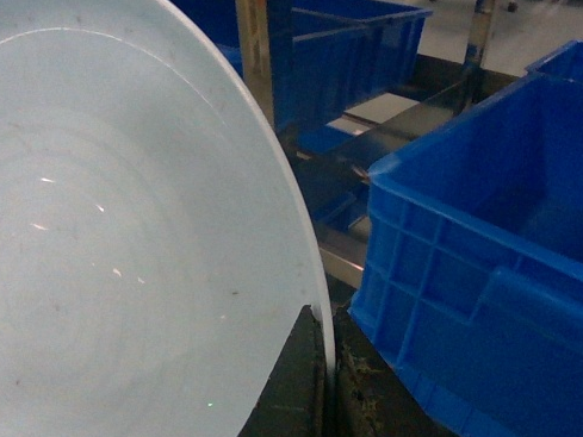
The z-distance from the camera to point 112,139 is 12 cm.
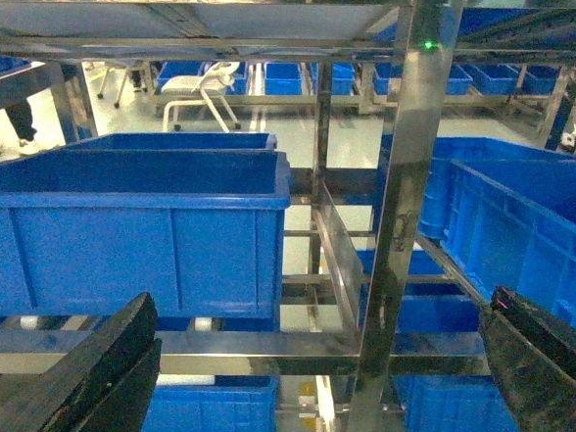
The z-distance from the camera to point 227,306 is 51 cm.
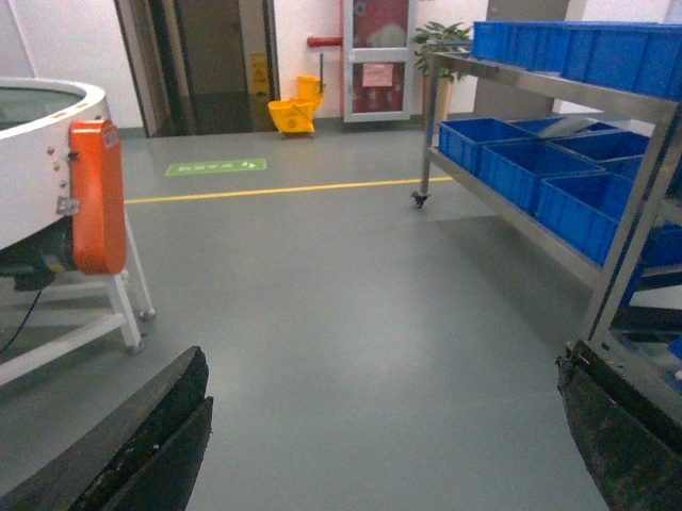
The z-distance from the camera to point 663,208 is 104 cm.
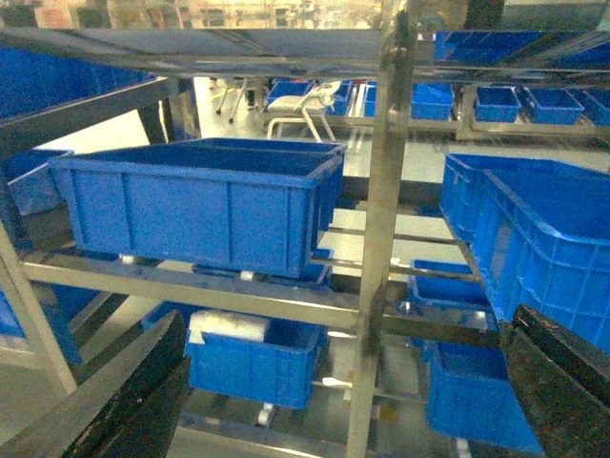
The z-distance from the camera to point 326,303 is 59 cm.
